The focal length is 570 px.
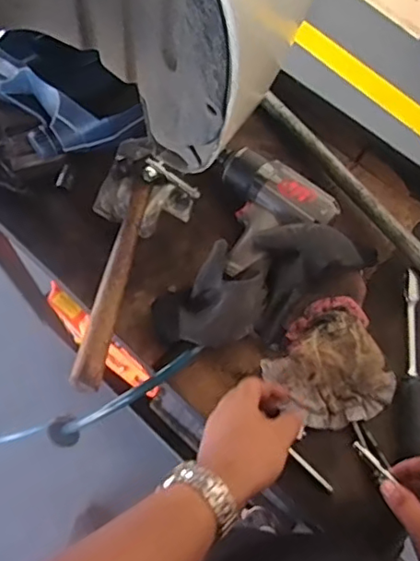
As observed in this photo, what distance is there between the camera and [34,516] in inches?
56.40

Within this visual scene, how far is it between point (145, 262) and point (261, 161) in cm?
20.2

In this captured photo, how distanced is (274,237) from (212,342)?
5.83 inches

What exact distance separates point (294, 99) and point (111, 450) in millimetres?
991

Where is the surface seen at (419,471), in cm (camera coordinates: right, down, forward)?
(19.6, 17.7, 55.3)

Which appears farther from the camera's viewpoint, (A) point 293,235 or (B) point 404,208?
(B) point 404,208

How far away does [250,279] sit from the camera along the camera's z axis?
680 mm

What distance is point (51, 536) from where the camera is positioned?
1.429m

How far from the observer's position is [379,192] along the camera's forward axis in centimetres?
80.0

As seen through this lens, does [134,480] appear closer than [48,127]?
No

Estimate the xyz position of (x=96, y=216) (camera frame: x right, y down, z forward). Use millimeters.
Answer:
(-152, -87, 764)

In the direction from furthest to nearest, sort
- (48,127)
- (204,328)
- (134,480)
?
(134,480)
(48,127)
(204,328)

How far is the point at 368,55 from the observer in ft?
7.100

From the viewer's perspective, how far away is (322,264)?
2.279 feet

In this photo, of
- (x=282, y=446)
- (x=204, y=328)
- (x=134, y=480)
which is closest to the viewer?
(x=282, y=446)

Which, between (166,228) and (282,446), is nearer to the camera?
(282,446)

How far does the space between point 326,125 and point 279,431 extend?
49.3 centimetres

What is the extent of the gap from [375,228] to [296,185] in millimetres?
128

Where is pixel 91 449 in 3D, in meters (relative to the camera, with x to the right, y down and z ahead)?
(-0.288, 0.408, 1.452)

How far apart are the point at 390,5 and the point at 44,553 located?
1.993 m

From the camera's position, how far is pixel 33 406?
152.5 cm

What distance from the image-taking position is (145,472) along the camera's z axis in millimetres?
1438

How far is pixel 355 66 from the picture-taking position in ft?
5.972
